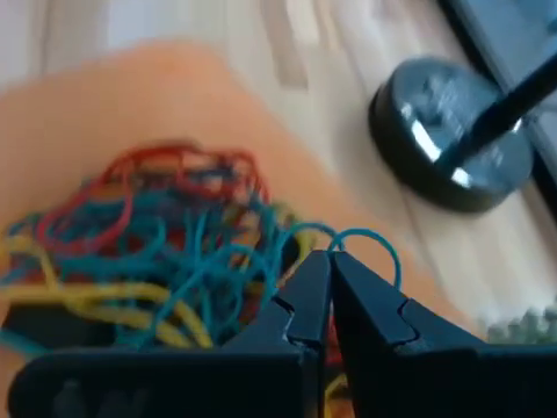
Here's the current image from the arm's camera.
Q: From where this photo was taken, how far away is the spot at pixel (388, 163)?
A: Roughly 260mm from the viewpoint.
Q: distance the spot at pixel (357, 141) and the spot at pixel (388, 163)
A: roughly 26mm
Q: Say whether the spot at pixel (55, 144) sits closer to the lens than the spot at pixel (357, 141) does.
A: yes
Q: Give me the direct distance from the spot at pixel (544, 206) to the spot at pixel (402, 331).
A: Somewhere around 302mm.
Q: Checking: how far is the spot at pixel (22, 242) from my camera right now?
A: 165mm, roughly.
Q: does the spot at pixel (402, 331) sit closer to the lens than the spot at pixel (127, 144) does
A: yes
